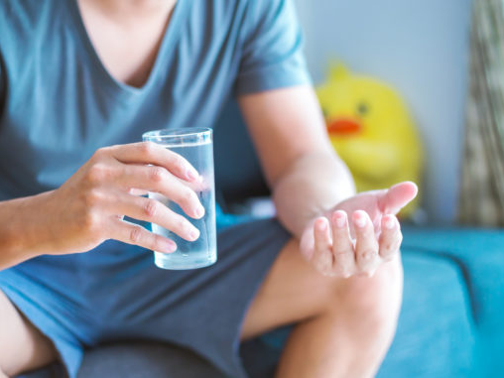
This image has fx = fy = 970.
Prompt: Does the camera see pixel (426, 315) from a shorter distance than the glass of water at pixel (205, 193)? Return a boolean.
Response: false

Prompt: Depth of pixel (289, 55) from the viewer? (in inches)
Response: ~49.2 inches

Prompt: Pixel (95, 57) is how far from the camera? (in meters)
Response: ~1.114 meters

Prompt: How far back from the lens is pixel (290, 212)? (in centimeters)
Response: ~111.7 centimeters

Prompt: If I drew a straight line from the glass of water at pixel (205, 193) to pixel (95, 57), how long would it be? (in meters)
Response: ~0.272 meters

